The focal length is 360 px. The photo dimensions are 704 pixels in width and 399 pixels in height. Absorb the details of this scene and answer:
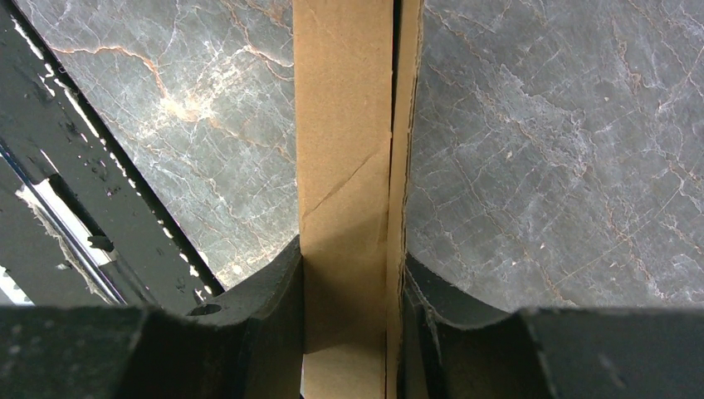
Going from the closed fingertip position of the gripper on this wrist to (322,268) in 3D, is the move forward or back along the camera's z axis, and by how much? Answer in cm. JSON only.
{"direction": "back", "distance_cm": 3.1}

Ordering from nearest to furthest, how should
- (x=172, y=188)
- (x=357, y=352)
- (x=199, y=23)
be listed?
(x=357, y=352)
(x=199, y=23)
(x=172, y=188)

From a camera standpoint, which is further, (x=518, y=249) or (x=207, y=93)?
(x=518, y=249)

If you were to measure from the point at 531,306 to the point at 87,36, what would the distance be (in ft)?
1.179

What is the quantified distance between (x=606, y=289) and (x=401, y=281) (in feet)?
0.824

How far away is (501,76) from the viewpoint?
0.776 feet

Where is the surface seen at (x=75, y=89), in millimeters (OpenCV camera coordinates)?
(-179, -73, 232)

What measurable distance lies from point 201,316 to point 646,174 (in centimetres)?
30.5

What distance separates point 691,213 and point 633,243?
4.5 centimetres

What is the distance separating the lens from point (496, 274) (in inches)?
10.44

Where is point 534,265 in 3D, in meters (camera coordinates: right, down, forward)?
(0.136, 0.048, 0.264)

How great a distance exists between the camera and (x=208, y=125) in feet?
0.783

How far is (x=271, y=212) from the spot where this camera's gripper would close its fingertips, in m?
0.116

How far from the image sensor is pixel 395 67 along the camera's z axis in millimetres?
105

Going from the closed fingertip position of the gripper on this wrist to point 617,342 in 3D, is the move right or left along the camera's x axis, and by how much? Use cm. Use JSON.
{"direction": "right", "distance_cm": 2.5}

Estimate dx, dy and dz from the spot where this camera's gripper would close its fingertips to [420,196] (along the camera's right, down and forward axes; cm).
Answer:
(5.1, -2.0, 10.2)

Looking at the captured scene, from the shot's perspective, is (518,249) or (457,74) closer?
(457,74)

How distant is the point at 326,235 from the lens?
0.381ft

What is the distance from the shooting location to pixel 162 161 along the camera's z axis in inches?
9.57

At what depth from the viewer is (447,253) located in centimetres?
26.1

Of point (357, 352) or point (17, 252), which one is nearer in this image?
point (357, 352)

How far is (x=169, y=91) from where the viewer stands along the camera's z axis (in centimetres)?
23.4

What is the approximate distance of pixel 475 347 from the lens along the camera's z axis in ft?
0.154

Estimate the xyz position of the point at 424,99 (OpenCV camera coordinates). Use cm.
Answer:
(5.0, -6.7, 23.9)

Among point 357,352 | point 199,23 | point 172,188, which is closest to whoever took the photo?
point 357,352

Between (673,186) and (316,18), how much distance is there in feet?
0.944

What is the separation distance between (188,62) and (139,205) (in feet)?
0.339
